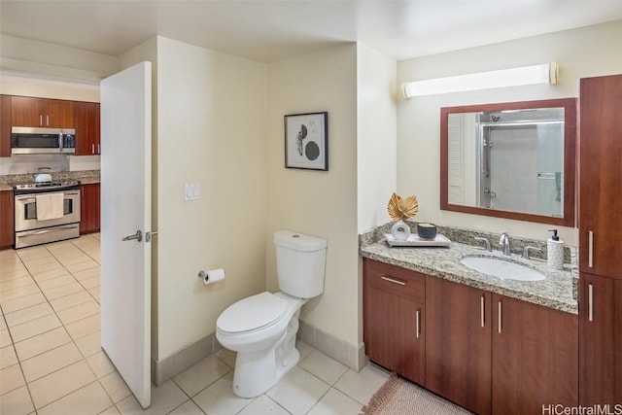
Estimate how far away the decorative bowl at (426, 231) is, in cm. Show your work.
Edges: (417, 231), (437, 231)
True size ≈ 13.5 cm
Apparent size = 437 − 417 = 20 px
Focal length ≈ 330 px
Distance from the camera = focal length × true size / apparent size = 330 × 13.5 / 20 = 222.8 cm
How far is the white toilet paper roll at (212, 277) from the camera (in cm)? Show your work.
Edges: (200, 277), (225, 273)
True size ≈ 17.2 cm
Apparent size = √((225 − 200)² + (277 − 273)²) = 25 px
Distance from the camera = focal length × true size / apparent size = 330 × 17.2 / 25 = 227.0 cm
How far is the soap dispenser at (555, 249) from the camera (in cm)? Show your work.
Edges: (555, 229), (555, 269)
True size ≈ 22.3 cm
Apparent size = 269 − 229 = 40 px
Distance from the camera = focal length × true size / apparent size = 330 × 22.3 / 40 = 184.0 cm
